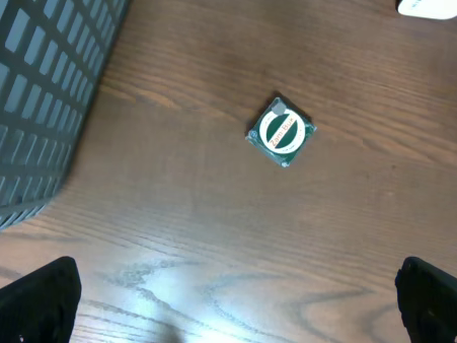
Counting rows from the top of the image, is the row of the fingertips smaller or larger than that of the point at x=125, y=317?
The row number is smaller for the fingertips.
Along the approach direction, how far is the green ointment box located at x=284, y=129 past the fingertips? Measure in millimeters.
Close to 309 mm.
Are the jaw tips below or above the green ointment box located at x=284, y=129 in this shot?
The jaw tips appear below the green ointment box located at x=284, y=129 in the shot.
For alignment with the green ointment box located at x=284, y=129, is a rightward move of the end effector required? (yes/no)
yes
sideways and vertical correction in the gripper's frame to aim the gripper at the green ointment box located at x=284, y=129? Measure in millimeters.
The gripper should go 60 mm right and 72 mm down.
